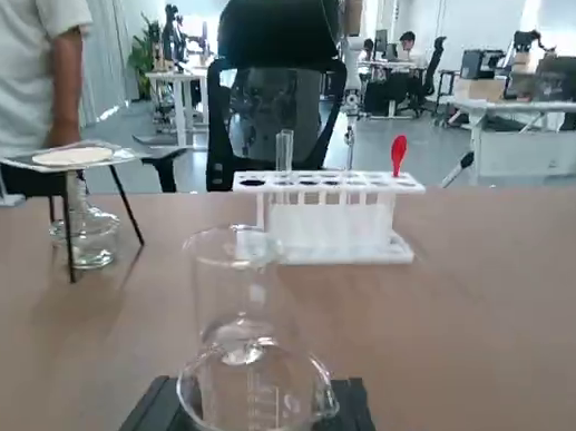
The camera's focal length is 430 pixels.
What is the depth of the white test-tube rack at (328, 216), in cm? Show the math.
True size ≈ 11.6 cm
Opposite edges: (329, 170), (329, 263)
Size in pixels = 263 − 170 = 93 px
Depth = focal length × true size / size in pixels = 430 × 11.6 / 93 = 53.6 cm
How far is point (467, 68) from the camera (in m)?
2.462
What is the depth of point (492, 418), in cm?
31.2
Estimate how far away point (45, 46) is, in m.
1.050
